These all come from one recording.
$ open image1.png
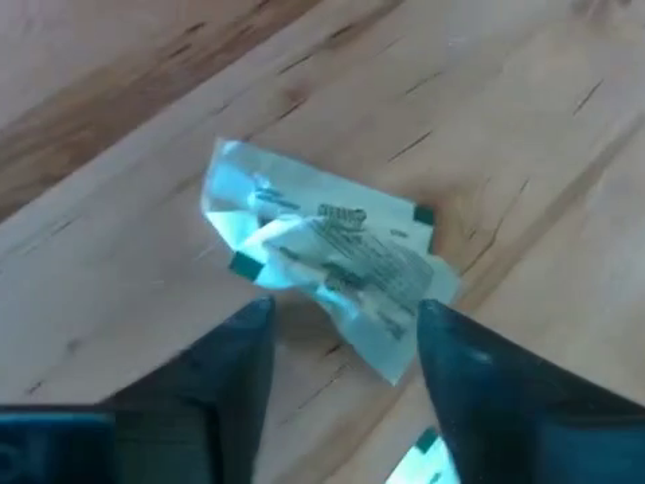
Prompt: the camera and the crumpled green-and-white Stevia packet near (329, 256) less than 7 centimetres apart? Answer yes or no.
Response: No.

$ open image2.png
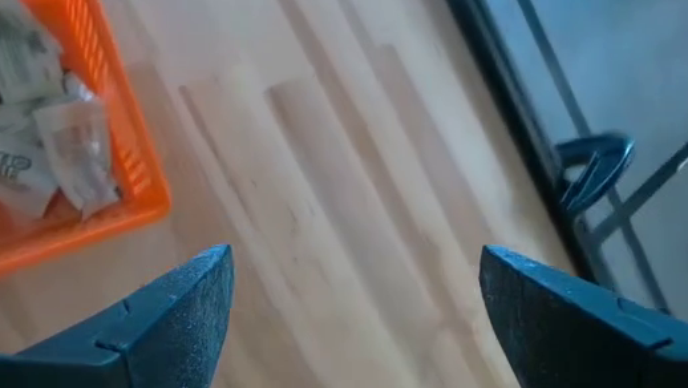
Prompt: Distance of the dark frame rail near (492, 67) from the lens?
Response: Approximately 35.9 centimetres.

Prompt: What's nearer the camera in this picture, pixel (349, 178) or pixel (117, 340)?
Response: Pixel (117, 340).

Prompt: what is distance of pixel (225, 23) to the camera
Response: Approximately 27.2 centimetres.

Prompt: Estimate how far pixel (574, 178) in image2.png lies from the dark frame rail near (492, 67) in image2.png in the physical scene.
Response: Approximately 12.7 centimetres.

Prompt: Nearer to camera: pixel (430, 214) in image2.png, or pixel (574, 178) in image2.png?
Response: Pixel (430, 214) in image2.png.

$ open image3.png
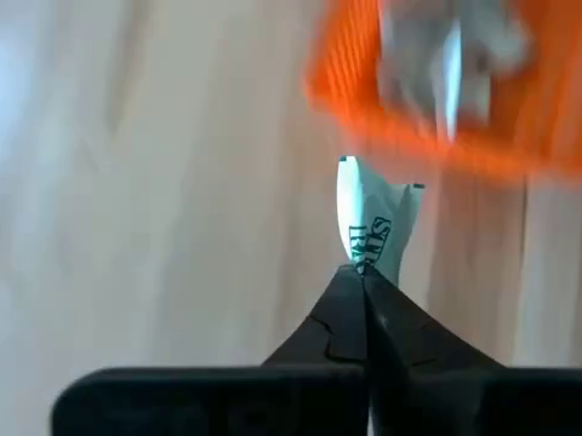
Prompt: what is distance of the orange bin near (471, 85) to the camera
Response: Approximately 19.1 centimetres.

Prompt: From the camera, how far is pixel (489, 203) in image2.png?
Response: Approximately 35.9 centimetres.

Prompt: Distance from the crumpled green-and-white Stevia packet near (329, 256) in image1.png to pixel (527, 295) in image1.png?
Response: Approximately 7.2 centimetres.

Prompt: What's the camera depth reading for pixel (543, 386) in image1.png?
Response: Approximately 6.5 centimetres.

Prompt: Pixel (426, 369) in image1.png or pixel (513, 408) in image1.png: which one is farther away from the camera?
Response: Pixel (426, 369) in image1.png.

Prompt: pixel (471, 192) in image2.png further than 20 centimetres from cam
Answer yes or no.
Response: Yes.

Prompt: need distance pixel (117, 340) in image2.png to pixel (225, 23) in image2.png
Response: Approximately 25.3 centimetres.

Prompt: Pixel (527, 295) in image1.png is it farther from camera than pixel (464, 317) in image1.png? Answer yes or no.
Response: Yes.

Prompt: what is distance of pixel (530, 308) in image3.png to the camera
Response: Approximately 17.9 centimetres.

